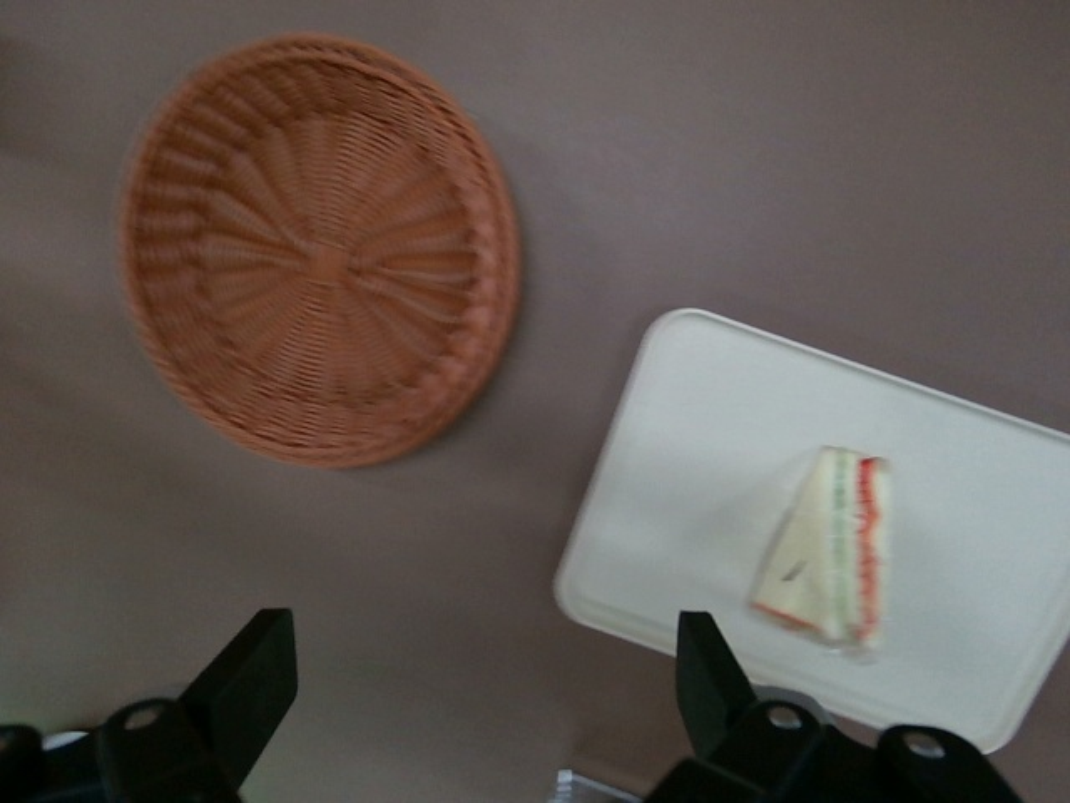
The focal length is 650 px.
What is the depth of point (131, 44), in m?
0.492
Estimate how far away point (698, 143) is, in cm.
46.2
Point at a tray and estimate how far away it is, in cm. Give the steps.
Pixel: (701, 437)
Edges: (785, 687), (890, 375)
Apparent size = √((890 - 785)² + (687 - 375)²) = 329 px
Physical size ≈ 26.2 cm
Distance from the camera = focal length × physical size / apparent size = 650 × 26.2 / 329 = 51.8 cm
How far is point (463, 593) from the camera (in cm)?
54.3
